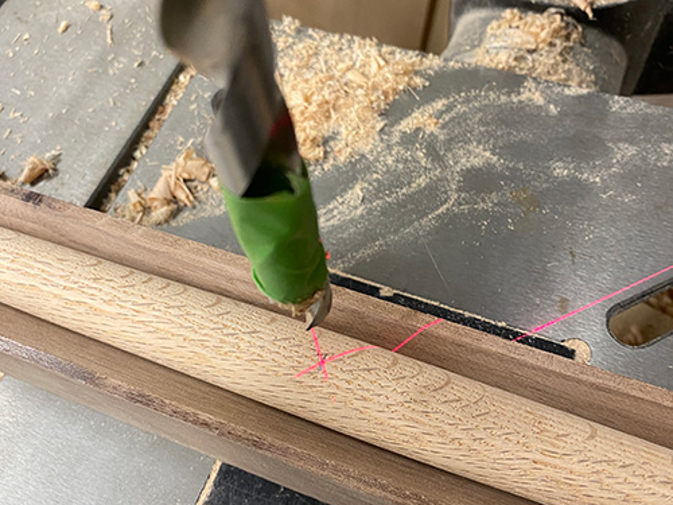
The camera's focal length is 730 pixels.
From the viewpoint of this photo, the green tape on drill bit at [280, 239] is 178mm away.
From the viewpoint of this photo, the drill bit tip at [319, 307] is 214mm away.
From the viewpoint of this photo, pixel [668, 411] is 248mm away.
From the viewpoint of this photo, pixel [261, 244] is 180mm away.
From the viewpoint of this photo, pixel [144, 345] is 267mm away.
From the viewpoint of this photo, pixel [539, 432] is 244mm away.
